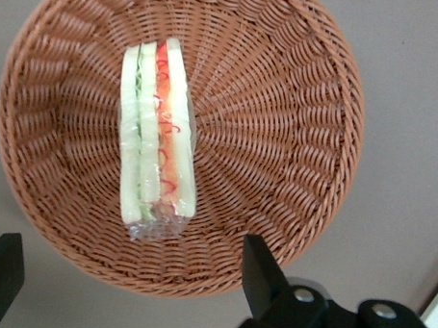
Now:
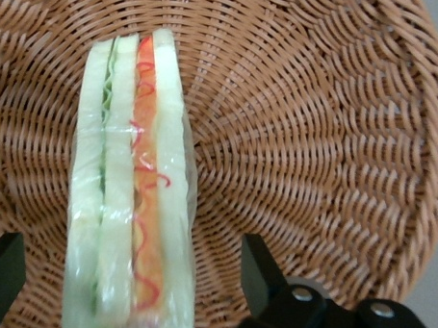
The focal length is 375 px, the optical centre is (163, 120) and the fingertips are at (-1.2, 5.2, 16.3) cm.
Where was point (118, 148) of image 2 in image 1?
[148, 111]
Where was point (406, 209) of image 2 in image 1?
[335, 153]
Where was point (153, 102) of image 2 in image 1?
[168, 84]
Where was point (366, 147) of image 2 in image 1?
[311, 115]
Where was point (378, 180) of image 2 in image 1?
[319, 136]
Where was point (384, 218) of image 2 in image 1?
[323, 162]
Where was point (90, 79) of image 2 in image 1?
[126, 71]
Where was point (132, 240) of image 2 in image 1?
[158, 160]
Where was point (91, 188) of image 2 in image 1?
[133, 133]
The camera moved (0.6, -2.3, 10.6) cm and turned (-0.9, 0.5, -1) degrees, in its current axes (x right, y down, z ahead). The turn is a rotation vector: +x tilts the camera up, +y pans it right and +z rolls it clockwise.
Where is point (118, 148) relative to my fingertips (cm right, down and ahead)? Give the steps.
In image 1: (148, 111)
Lens distortion: small
With the camera's turn undone = (148, 111) rotated by (0.9, -0.5, 1) degrees = (145, 105)
Shift in y = 105 − 148 = -43 px
Pixels from centre = 105 − 120 = -15 px
Depth = (focal length × move down − pixels from centre × move ahead) ÷ shift = (375 × (-2.3) − (-15) × 10.6) ÷ (-43) = (-862.5 − (-159)) ÷ (-43) = -703.5 ÷ (-43) = 16.4 cm
Right of the camera = (x − centre x) × depth ÷ focal length = (118 − 163) × 16.4 ÷ 375 = -2.0 cm
Down from the camera = (y − centre y) × depth ÷ focal length = (148 − 120) × 16.4 ÷ 375 = 1.2 cm
From the fingertips = (right, down, depth) − fingertips = (-2.0, 1.2, 16.4) − (-1.2, 5.2, 16.3) = (-0.8, -4.0, 0.1) cm
Between the fingers? no
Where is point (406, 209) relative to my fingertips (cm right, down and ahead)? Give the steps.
In image 1: (335, 153)
Lens distortion: small
With the camera's turn undone = (335, 153) rotated by (0.9, -0.5, 1) degrees = (330, 150)
Shift in x = 330 − 406 = -76 px
Pixels from centre = 330 − 163 = 167 px
Depth = (focal length × move right − pixels from centre × move ahead) ÷ shift = (375 × 0.6 − 167 × 10.6) ÷ (-76) = (225 − 1770.2) ÷ (-76) = -1545.2 ÷ (-76) = 20.3 cm
Right of the camera ≈ 13.3 cm
Down from the camera ≈ 4.9 cm
From the fingertips = (right, down, depth) − fingertips = (13.3, 4.9, 20.3) − (-1.2, 5.2, 16.3) = (14.5, -0.3, 4.0) cm
Between the fingers? no
